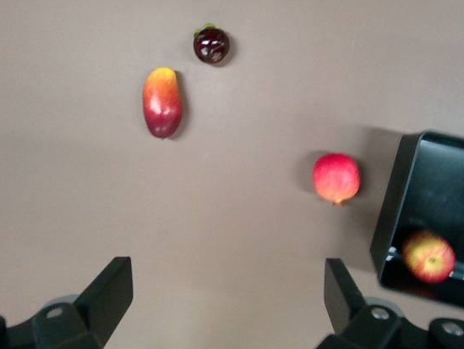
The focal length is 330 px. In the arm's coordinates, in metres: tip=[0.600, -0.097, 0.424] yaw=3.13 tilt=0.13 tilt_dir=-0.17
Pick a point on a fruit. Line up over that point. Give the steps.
Fruit: pixel (162, 105)
Going straight down, the gripper lands at: (274, 169)
Offset right in the picture ≈ -0.182 m
Offset up in the picture ≈ 0.115 m
Picture right, in the arm's axes = (cos(yaw), sin(yaw)) = (cos(3.13), sin(3.13)) = (-1.000, 0.012)
Picture up, in the arm's axes = (-sin(yaw), cos(yaw)) = (-0.012, -1.000)
Move = offset right · picture right + offset up · picture up = -0.182 · (-1.000, 0.012) + 0.115 · (-0.012, -1.000) = (0.181, -0.117) m
Target = tip + move = (0.600, -0.097) + (0.181, -0.117) = (0.781, -0.214) m
Distance to move = √(0.181² + (-0.117)²) = 0.216 m
Lined up to begin with (within 0.02 m)? 0.216 ≥ 0.02, so no
